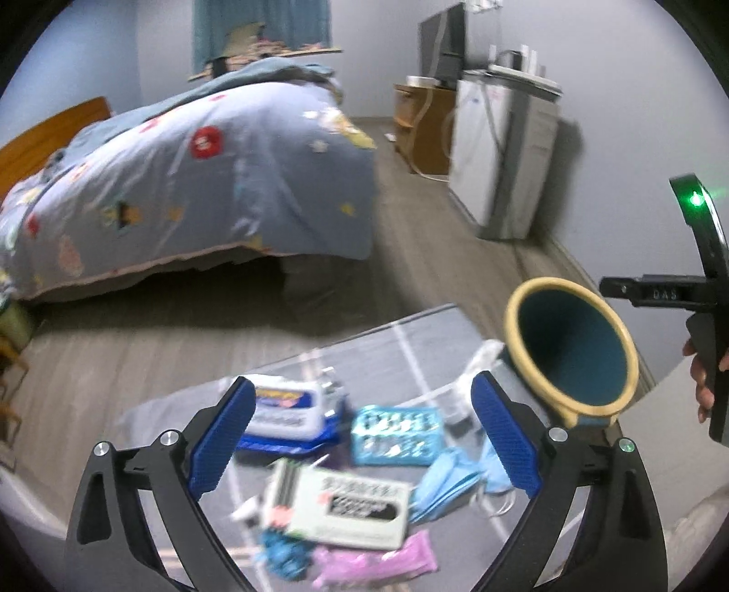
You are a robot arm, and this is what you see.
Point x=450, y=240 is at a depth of 38in.
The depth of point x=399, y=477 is 10in.
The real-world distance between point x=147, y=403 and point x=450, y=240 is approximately 38in.
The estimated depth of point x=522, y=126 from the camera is 26in.
